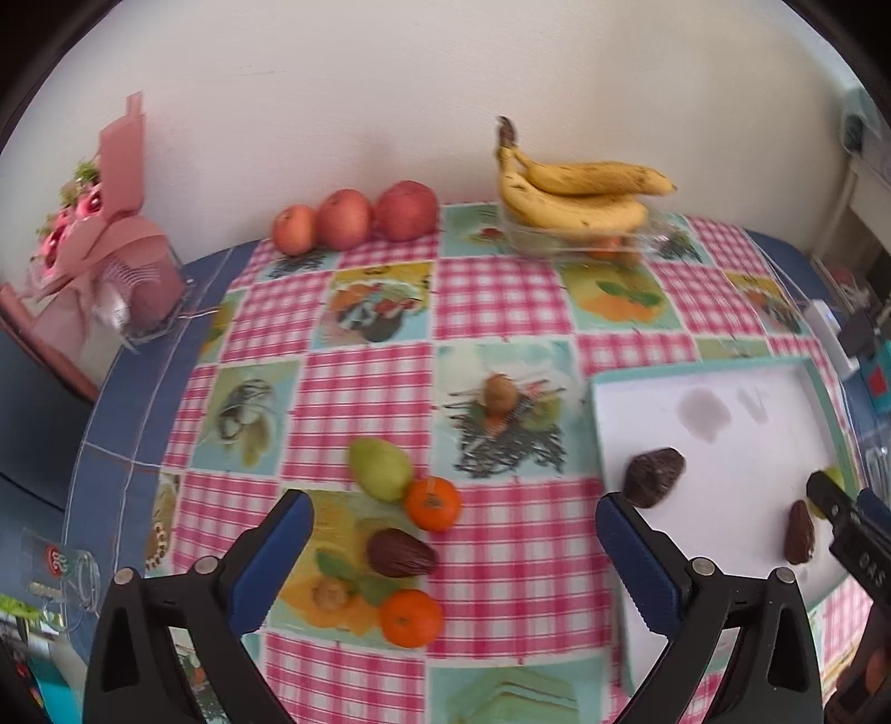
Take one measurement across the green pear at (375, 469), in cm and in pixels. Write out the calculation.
Real size ~ 3.7 cm
Edge pixels: (364, 493), (390, 442)
Apparent size = sqrt((390 - 364)**2 + (493 - 442)**2) = 57 px
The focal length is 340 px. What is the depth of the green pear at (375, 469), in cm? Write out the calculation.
Distance = focal length * real size / apparent size = 340 * 3.7 / 57 = 22.1 cm
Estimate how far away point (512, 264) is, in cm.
33.5
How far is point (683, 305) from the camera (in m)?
0.280
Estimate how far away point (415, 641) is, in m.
0.157
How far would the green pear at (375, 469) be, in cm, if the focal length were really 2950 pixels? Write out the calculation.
Distance = focal length * real size / apparent size = 2950 * 3.7 / 57 = 191.5 cm
